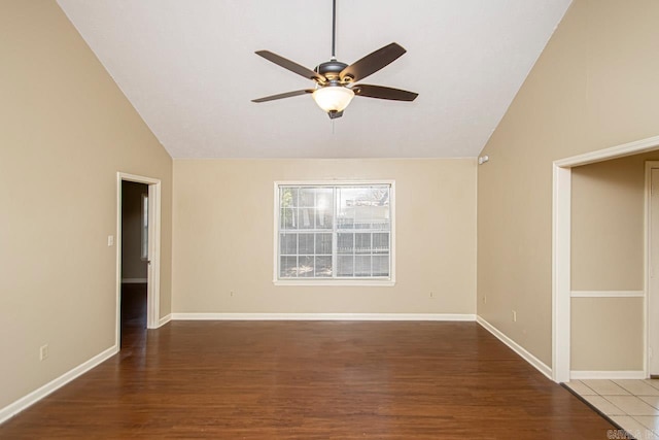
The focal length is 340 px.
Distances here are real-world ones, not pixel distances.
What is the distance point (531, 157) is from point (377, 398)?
2.81 m

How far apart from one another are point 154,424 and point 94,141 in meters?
2.68

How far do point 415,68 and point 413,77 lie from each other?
0.12 meters

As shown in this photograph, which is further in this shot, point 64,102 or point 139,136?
point 139,136

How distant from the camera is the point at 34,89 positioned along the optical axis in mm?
2750

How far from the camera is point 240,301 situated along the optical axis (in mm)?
5062

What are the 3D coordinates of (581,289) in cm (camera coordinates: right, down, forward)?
(231, 63, 314)

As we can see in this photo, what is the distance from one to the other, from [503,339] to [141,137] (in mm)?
5058

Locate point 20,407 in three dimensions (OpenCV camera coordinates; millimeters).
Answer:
(-2364, 1432, 2607)

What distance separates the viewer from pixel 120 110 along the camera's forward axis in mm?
3805

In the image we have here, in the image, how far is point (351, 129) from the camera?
14.4 ft

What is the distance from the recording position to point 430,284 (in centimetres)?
502

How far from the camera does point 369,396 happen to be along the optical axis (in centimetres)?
286

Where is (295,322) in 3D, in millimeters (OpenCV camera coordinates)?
(-501, 1482, 4961)

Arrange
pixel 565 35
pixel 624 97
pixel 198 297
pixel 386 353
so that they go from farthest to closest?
pixel 198 297
pixel 386 353
pixel 565 35
pixel 624 97

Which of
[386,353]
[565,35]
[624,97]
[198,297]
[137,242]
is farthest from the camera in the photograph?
[137,242]

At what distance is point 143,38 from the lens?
3225 millimetres

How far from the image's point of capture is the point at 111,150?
367 centimetres

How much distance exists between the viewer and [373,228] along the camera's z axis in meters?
5.19

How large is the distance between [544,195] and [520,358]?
175 centimetres

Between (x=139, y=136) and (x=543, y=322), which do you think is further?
(x=139, y=136)

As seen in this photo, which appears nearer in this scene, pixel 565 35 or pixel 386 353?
pixel 565 35

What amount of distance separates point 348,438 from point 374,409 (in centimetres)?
42
